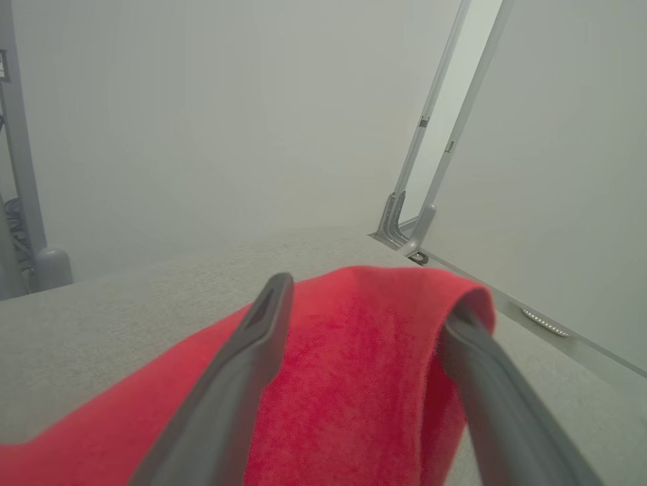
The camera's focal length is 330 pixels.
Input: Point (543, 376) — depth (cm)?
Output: 30.9 cm or so.
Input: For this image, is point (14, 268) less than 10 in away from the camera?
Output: nope
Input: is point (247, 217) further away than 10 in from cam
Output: yep
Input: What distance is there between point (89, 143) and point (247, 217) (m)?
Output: The distance is about 0.311 m.
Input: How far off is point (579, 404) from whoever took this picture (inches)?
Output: Somewhere near 11.1 in.
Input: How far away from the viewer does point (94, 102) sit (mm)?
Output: 451 mm or so.
